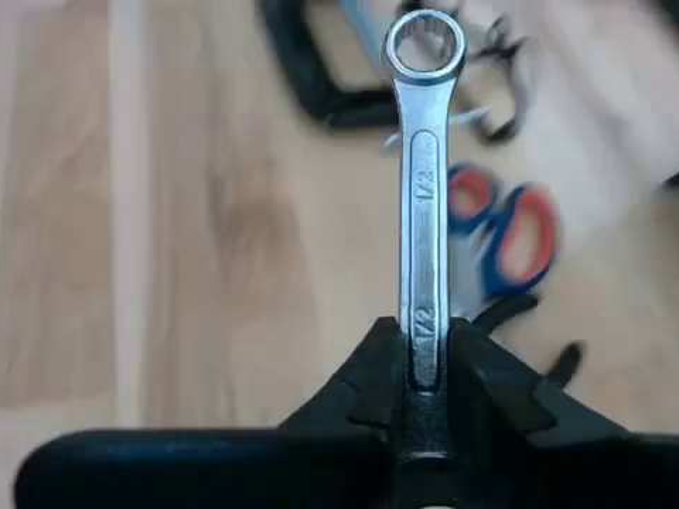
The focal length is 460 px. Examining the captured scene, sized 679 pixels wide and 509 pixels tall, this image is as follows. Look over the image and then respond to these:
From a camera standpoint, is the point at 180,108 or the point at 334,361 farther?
the point at 180,108

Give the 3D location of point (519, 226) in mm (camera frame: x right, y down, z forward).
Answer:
(112, -17, 275)

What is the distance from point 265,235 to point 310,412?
180mm

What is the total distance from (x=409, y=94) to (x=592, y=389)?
0.668ft

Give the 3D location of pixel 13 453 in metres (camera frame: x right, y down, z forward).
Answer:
(-0.116, 0.071, 0.173)

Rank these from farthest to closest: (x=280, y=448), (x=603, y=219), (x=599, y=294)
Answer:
(x=603, y=219) > (x=599, y=294) > (x=280, y=448)

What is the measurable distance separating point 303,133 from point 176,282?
0.117 metres

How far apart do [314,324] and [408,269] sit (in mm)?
125

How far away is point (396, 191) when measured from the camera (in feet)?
0.884

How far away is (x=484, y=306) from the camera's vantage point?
23.6 centimetres

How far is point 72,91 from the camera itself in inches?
10.03

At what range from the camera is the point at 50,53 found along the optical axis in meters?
0.264

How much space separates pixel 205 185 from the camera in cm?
24.4

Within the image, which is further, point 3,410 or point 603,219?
point 603,219

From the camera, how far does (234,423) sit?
0.629 feet

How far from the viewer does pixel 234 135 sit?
26.4 cm

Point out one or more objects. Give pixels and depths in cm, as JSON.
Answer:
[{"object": "silver wrench", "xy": [420, 184], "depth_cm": 10.5}]

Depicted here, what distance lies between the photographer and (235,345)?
0.679ft
